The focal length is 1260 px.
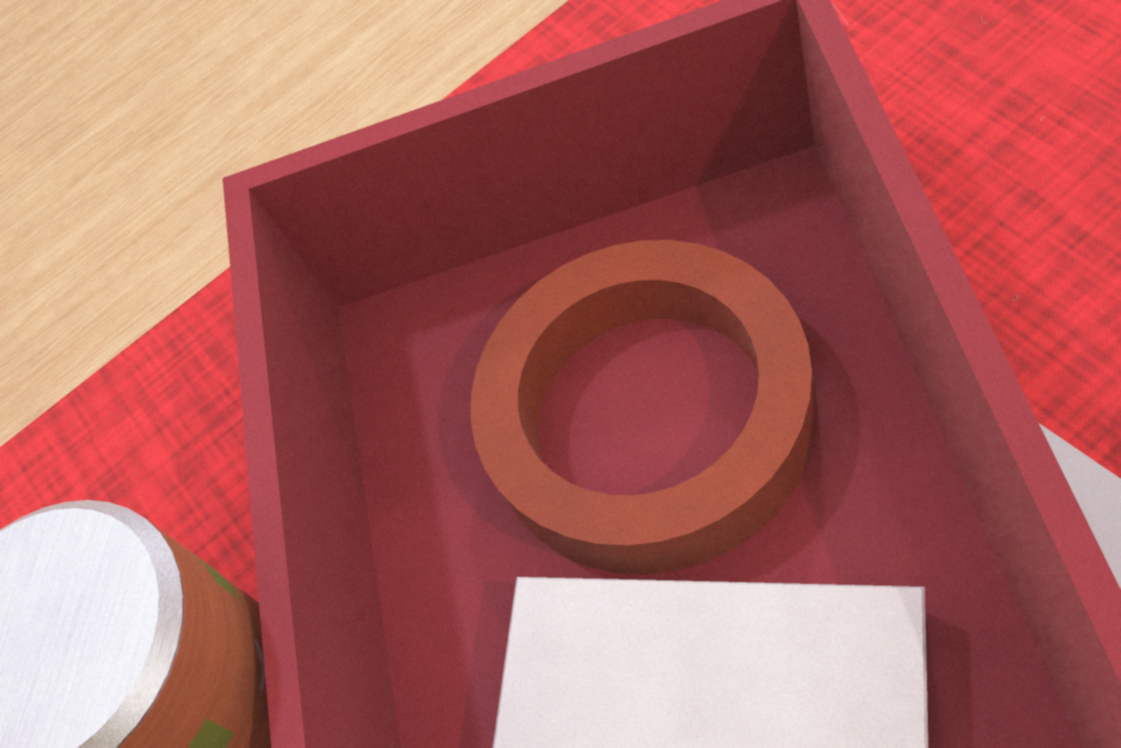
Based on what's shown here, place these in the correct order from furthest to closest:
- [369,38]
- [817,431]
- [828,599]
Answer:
[369,38]
[817,431]
[828,599]

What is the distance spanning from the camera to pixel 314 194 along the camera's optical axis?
1.359 ft

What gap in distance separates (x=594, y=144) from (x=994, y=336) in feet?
0.528

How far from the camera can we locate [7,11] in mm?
1764

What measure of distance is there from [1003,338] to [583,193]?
0.148m

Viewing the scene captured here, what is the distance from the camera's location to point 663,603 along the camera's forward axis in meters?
0.355

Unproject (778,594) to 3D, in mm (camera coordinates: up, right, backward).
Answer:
(-61, 60, -347)

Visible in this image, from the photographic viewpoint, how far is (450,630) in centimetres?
39.0

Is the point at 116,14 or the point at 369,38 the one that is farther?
the point at 116,14

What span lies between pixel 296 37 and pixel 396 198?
1244 mm

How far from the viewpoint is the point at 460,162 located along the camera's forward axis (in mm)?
416

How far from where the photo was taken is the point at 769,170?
1.464ft

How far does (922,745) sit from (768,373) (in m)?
0.116

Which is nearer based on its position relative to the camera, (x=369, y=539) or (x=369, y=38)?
(x=369, y=539)

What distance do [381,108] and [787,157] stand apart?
1.099 meters

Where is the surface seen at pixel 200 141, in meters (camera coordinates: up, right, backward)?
(0.283, -0.437, -1.531)

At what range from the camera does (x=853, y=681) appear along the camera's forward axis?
33.1 centimetres

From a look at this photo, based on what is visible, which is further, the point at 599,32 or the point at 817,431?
the point at 599,32

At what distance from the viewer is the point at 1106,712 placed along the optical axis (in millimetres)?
288

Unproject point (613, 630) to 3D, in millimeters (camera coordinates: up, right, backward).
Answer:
(-72, 15, -354)

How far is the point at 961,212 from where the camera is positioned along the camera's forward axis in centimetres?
42.3

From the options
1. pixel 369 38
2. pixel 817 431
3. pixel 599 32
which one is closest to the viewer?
pixel 817 431

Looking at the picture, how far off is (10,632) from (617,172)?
0.242 m
